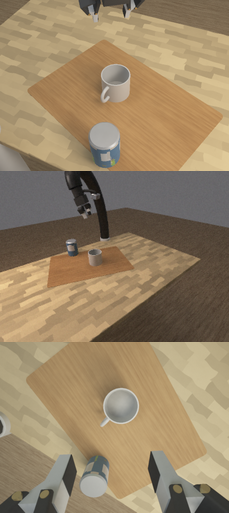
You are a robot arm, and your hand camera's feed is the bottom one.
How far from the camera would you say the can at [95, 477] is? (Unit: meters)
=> Roughly 0.329 m
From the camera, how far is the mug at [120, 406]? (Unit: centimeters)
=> Roughly 38.8 cm
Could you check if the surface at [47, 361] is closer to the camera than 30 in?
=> Yes
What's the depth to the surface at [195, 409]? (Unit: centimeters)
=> Roughly 39.2 cm
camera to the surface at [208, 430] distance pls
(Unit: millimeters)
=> Roughly 407 mm
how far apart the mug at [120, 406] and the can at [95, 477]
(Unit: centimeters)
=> Roughly 21.0 cm
